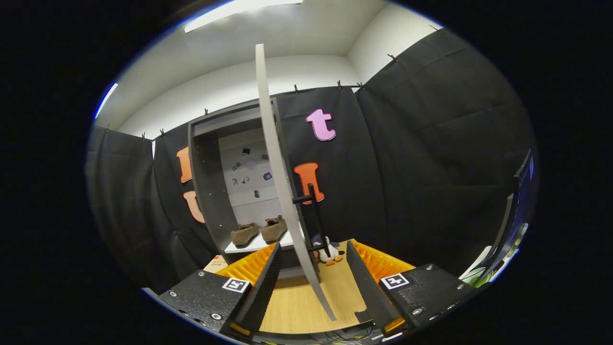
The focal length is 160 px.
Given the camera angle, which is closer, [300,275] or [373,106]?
[300,275]

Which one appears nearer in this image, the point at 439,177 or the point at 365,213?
the point at 439,177

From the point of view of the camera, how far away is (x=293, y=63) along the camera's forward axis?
1.137 m

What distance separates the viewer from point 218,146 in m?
0.736

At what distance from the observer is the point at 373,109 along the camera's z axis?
103.0 centimetres

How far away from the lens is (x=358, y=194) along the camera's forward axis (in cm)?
113.4

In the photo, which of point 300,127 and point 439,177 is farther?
point 300,127

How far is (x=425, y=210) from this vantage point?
79.8cm

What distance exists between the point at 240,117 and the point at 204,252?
3.955ft

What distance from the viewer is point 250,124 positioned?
0.602 m

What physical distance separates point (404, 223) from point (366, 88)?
1260 mm

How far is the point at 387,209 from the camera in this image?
3.751 feet

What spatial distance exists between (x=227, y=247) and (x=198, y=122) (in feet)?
1.963

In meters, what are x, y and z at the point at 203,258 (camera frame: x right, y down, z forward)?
(-0.907, 0.762, 0.916)

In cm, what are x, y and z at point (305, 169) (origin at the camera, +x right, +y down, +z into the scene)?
(-4.5, -7.5, 108.4)

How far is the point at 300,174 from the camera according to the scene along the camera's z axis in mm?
1079

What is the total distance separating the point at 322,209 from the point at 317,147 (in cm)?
50.8
